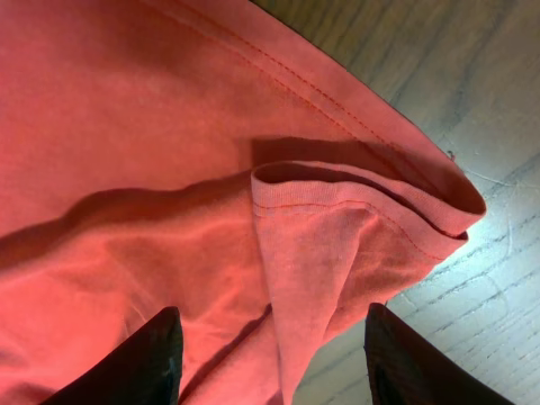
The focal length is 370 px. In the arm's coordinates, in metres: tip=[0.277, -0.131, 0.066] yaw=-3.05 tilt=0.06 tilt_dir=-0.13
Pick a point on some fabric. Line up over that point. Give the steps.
Fabric: pixel (165, 164)
Going straight down, the gripper lands at: (281, 218)
Gap right in the image ≈ -0.052 m
Gap up in the image ≈ 0.019 m
Image right, in the arm's axes = (cos(yaw), sin(yaw)) = (cos(-3.05), sin(-3.05)) = (-0.996, -0.091)
Image up, in the arm's axes = (-sin(yaw), cos(yaw)) = (0.091, -0.996)
Move = gap right * image right + gap up * image up = -0.052 * (-0.996, -0.091) + 0.019 * (0.091, -0.996) = (0.054, -0.014) m
Goal = tip + move = (0.277, -0.131) + (0.054, -0.014) = (0.331, -0.145) m
Distance to move = sqrt(0.054^2 + (-0.014)^2) = 0.056 m
Lined up already (within 0.02 m)? 0.056 >= 0.02, so no
